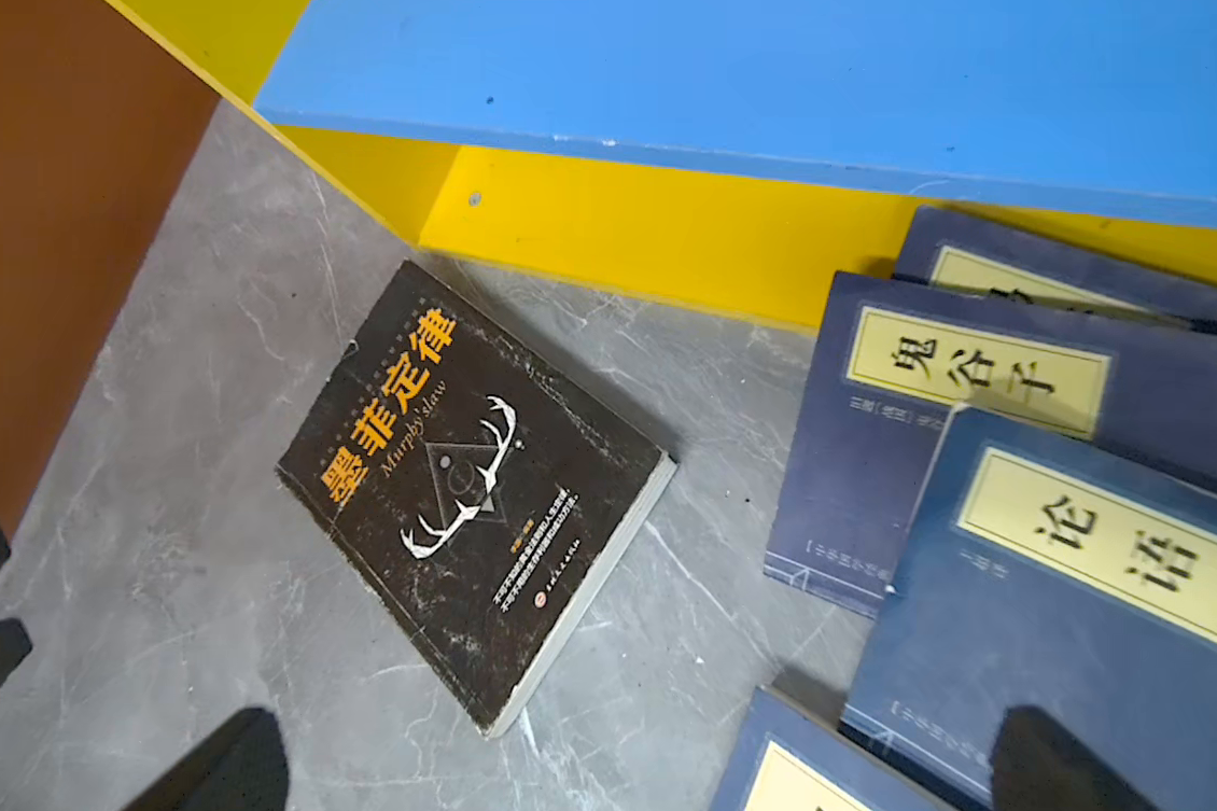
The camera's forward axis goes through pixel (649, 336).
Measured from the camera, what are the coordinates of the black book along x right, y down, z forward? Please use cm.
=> (-8.8, 7.1, 38.5)
